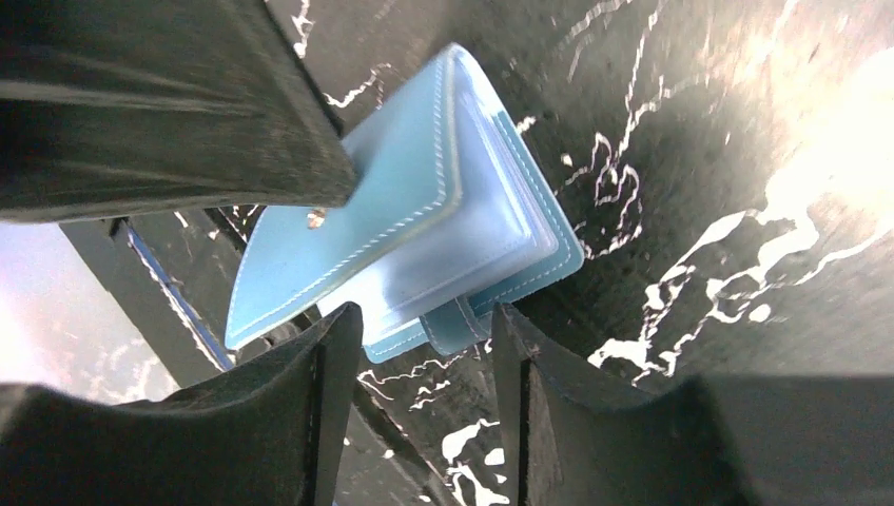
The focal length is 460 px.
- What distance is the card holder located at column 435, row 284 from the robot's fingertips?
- Approximately 11 millimetres
